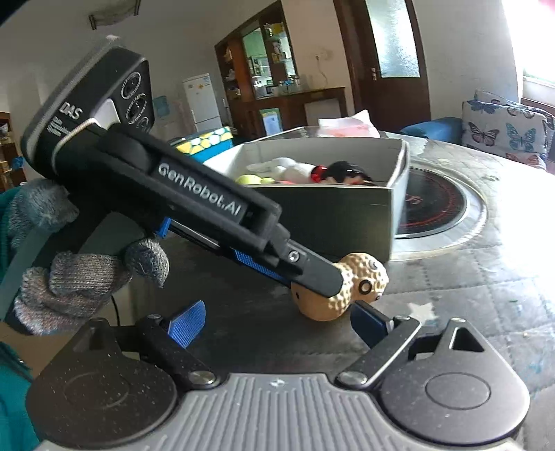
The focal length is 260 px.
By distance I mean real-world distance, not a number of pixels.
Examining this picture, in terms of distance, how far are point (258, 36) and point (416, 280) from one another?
14.976 ft

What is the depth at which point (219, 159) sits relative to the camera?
39.9 cm

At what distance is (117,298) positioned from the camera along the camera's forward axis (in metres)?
0.26

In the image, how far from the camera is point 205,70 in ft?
12.84

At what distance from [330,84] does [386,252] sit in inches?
110.98

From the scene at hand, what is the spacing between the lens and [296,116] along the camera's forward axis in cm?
283.3

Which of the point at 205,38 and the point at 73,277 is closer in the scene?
the point at 73,277

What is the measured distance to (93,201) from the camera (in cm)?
10.0

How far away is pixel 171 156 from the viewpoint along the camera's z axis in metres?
0.08

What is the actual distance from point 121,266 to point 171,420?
10.8 centimetres

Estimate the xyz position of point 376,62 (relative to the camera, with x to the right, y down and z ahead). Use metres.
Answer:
(1.006, -1.820, 2.034)

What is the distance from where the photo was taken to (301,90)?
2.56 metres

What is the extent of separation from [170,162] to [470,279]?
0.23 metres

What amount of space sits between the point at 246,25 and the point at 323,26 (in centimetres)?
167.9

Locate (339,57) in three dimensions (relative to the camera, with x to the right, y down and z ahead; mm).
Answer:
(627, -1878, 2103)

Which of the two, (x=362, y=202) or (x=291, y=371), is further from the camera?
(x=362, y=202)

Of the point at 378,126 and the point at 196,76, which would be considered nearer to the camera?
the point at 378,126

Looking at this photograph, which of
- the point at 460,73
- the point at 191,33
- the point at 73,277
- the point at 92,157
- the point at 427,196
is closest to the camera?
the point at 92,157

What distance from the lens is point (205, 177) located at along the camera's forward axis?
0.09 metres

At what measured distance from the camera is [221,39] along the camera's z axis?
11.573 ft

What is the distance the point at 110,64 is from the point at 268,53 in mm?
3930

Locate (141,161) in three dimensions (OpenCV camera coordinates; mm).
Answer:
(-51, -29, 82)

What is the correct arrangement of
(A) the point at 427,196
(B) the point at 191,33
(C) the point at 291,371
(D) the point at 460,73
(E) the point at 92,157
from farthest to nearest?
(B) the point at 191,33 > (D) the point at 460,73 > (A) the point at 427,196 > (C) the point at 291,371 > (E) the point at 92,157
